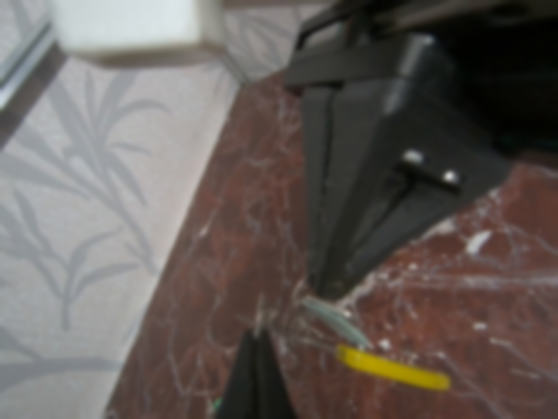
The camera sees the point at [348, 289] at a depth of 10.8 centimetres.
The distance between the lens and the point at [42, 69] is 39.7 centimetres.
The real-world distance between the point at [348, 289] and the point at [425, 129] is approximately 6.8 centimetres.
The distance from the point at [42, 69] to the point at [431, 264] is 68.7 centimetres.
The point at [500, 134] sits 8.0 centimetres from the camera.
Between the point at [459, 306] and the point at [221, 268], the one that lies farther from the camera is the point at [221, 268].
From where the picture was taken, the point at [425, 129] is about 6.7 centimetres away.
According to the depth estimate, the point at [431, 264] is 26.5 centimetres from the camera.
